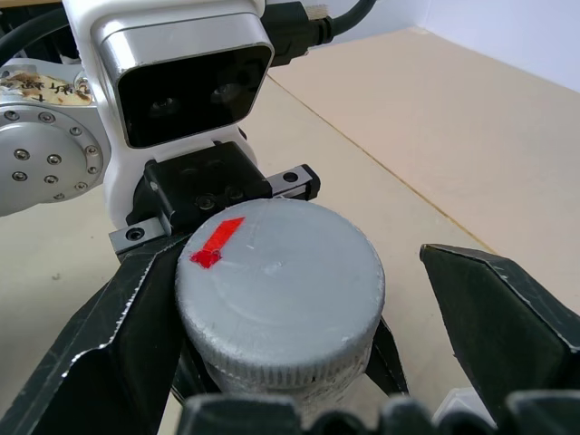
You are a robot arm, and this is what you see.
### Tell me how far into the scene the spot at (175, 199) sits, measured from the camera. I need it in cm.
11.8cm.

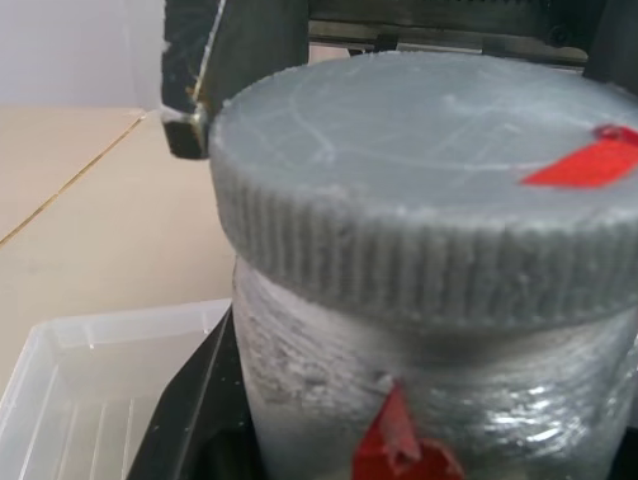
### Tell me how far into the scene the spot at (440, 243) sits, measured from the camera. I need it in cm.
4.8cm.

